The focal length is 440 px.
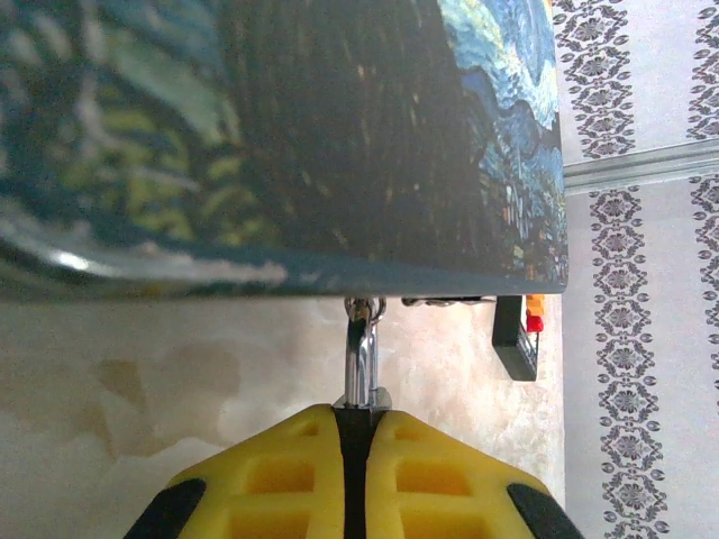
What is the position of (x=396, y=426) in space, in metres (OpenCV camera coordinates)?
(0.008, 0.029, 0.083)

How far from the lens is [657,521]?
546 mm

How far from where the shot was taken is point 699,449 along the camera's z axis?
1.799ft

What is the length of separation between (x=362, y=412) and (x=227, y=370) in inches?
1.89

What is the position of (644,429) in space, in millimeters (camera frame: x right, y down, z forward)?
(391, 209, 584)

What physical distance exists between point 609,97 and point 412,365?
557 millimetres

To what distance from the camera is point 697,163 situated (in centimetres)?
64.5

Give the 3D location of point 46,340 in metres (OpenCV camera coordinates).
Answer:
(-0.058, 0.013, 0.083)

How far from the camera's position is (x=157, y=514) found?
5.6 centimetres

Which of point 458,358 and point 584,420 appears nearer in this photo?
point 458,358

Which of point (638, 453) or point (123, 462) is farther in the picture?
point (638, 453)

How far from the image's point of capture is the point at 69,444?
8.5 cm

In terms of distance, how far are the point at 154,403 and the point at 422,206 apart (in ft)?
0.258

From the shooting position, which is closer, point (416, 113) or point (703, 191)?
point (416, 113)

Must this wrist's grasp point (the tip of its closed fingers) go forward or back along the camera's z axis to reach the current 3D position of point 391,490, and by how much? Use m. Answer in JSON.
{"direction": "back", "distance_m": 0.032}

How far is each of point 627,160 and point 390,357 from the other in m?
0.677

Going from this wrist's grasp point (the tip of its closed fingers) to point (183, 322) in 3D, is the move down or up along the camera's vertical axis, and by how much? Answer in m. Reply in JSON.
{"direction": "up", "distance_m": 0.022}

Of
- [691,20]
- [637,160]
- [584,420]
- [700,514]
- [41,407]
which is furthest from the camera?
[637,160]

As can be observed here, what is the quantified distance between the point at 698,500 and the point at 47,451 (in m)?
0.702

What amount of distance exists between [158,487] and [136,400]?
2.2 centimetres

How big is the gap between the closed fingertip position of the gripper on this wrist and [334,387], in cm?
6.6

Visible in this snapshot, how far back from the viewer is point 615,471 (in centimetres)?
58.5

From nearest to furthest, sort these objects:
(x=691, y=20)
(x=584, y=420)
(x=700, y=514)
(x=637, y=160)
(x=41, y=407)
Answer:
1. (x=41, y=407)
2. (x=691, y=20)
3. (x=700, y=514)
4. (x=584, y=420)
5. (x=637, y=160)

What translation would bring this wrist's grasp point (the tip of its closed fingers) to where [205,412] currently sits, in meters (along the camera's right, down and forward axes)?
(-0.038, 0.001, 0.019)

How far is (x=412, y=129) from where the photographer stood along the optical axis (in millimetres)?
60

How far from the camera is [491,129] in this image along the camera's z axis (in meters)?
0.085

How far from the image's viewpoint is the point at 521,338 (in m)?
0.328
